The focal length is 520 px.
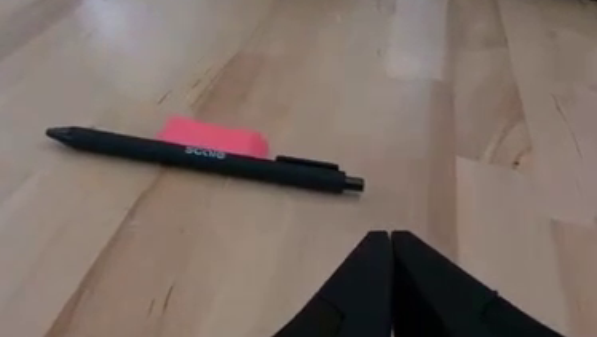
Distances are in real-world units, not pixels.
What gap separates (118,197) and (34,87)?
0.096m

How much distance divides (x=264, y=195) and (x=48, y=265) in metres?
0.089

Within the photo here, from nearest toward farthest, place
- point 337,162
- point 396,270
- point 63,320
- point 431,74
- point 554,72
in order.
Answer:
point 396,270 < point 63,320 < point 337,162 < point 431,74 < point 554,72

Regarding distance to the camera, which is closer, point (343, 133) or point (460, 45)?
point (343, 133)

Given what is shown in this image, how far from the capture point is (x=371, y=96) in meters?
0.312

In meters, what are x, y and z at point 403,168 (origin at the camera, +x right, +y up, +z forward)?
(0.054, 0.000, 0.263)

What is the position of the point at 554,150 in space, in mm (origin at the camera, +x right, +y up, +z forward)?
(150, 10, 290)

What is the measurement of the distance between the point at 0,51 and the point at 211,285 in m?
0.200

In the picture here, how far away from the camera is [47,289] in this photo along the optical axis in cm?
19.0

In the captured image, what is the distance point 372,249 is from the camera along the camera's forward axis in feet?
0.303

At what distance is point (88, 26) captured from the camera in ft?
1.100

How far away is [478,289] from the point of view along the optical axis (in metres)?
0.075

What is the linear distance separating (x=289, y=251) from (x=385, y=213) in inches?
2.00

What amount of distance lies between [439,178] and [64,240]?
0.564ft

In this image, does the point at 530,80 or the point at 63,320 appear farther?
the point at 530,80

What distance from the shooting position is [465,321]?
65mm

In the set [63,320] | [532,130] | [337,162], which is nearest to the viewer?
[63,320]

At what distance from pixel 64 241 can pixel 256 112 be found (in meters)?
0.119

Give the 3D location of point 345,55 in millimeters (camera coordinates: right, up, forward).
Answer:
(32, 76, 347)

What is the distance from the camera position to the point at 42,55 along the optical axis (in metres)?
0.305

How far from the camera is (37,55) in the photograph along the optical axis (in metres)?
0.304

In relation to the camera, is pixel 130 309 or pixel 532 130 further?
pixel 532 130

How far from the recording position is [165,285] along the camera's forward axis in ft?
0.645
